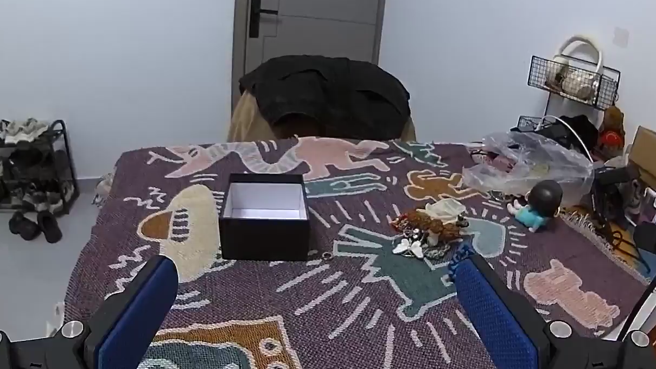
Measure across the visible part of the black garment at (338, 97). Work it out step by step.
Real size ≈ 48.6 cm
Opposite edges: (240, 86), (408, 105)
Size in the image = √((408 - 240)² + (105 - 86)²) = 169 px
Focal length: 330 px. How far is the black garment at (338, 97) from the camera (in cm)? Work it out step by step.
Distance from the camera = focal length · real size / size in the image = 330 · 48.6 / 169 = 94.9 cm
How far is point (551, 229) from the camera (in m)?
0.47
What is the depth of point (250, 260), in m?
0.38
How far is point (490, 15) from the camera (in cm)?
111.7
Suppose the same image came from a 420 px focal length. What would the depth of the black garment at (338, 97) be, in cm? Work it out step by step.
Distance from the camera = focal length · real size / size in the image = 420 · 48.6 / 169 = 120.8 cm
